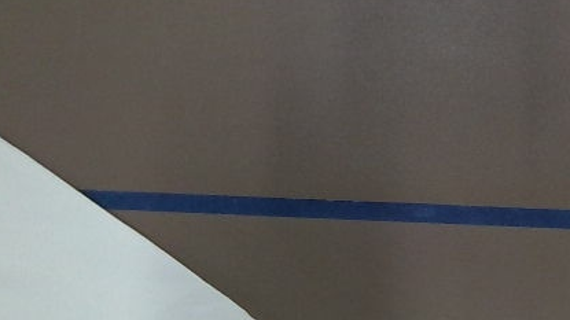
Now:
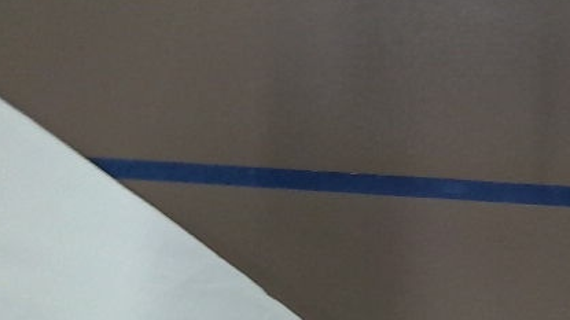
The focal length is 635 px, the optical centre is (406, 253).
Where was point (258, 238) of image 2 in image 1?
[241, 262]
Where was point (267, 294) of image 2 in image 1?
[250, 315]
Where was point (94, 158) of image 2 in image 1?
[86, 191]
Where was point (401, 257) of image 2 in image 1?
[376, 278]
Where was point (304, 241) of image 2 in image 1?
[284, 264]
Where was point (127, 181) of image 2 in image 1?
[117, 212]
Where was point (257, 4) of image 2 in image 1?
[237, 45]
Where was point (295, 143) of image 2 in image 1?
[275, 173]
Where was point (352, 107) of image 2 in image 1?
[327, 139]
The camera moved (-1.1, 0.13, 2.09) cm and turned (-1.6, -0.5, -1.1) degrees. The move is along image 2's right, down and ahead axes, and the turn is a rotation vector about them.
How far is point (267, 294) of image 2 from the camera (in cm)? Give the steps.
In image 1: (250, 315)
Lens distortion: small
Without the rotation = (250, 315) rotated by (1.6, 0.5, 1.1) degrees = (255, 294)
Disparity in x = 255 - 267 = -12 px
Pixels from centre = 255 - 406 = -151 px
Depth = (focal length * move right - pixels from centre * move ahead) / disparity = (635 * (-1.1) - (-151) * 2.09) / (-12) = (-698.5 - (-315.59)) / (-12) = -382.91 / (-12) = 31.9 cm
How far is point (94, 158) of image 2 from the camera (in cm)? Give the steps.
In image 1: (86, 191)
Lens distortion: small
Without the rotation = (86, 191) rotated by (1.6, 0.5, 1.1) degrees = (93, 167)
Disparity in y = 167 - 158 = 9 px, too small to triangulate
Estimated depth ≈ 32.0 cm
